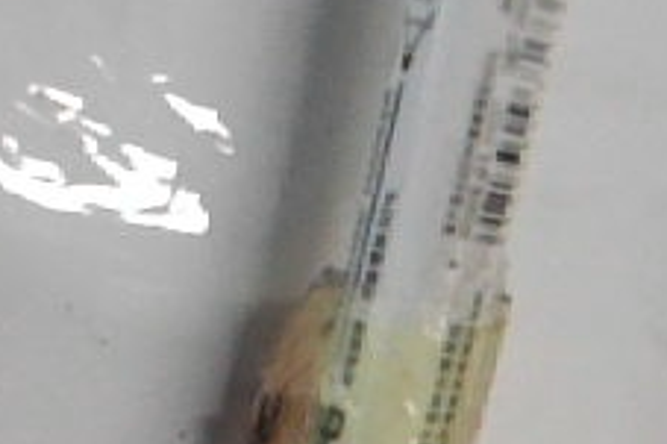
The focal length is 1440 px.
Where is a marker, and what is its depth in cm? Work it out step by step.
Position in the image: (374, 392)
Opposite edges: (278, 357), (476, 421)
Size in pixels = √((476 - 278)² + (421 - 357)²) = 208 px
True size ≈ 2.3 cm
Depth = focal length · true size / size in pixels = 1440 · 2.3 / 208 = 15.9 cm
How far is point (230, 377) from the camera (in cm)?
16.4
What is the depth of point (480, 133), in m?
0.146
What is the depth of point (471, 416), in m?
0.161
